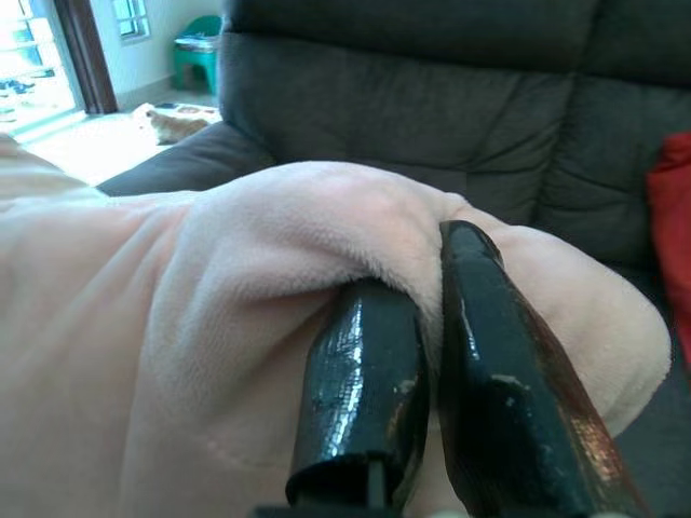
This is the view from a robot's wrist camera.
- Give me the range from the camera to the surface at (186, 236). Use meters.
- ~0.090 m.
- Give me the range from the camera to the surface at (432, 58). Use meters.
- ~0.834 m.
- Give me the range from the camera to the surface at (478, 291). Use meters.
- ~0.065 m.
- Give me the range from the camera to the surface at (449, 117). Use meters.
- ~0.838 m.
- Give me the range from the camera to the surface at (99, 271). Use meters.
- ~0.112 m.
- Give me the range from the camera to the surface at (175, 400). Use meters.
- ~0.080 m.
